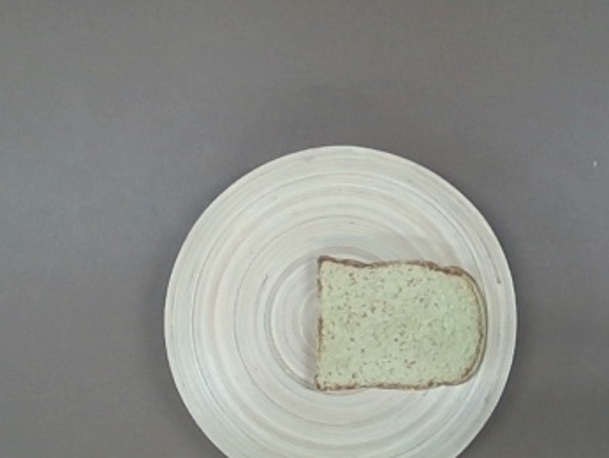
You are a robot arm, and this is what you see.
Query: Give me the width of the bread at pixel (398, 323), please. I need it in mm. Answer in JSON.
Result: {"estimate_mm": 141}
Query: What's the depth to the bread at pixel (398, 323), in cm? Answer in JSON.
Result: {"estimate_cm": 58.5}
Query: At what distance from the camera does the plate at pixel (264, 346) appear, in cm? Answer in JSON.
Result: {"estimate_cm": 61.2}
